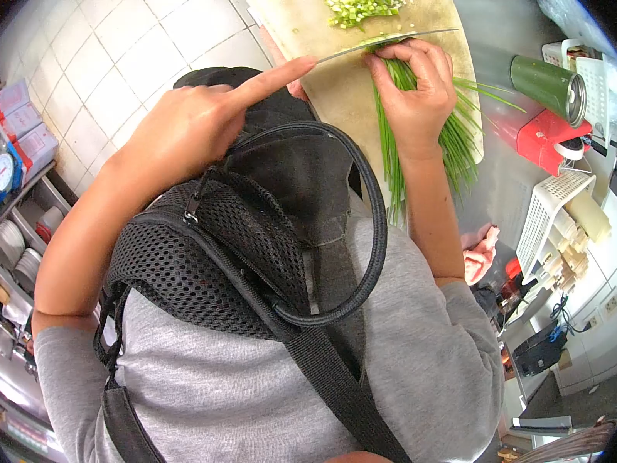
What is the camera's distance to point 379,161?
28.6cm

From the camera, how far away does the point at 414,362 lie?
134 mm

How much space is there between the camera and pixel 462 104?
23.4 cm

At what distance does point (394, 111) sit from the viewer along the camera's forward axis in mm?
203

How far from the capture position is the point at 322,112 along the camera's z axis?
0.771ft

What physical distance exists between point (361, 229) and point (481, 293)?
72.2 cm

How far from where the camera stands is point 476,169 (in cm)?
30.9

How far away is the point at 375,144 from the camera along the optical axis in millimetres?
272

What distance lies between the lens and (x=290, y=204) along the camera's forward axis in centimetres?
21.9

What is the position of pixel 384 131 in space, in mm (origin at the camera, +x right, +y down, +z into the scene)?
(91, -119, 255)

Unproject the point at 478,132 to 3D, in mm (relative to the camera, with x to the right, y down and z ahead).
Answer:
(256, -151, 268)

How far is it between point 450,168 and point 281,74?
0.28 meters

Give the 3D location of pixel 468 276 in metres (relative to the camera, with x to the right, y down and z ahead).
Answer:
(0.394, 0.106, 0.478)

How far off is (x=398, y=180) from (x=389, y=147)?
49 millimetres

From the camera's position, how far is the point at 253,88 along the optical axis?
0.15 metres
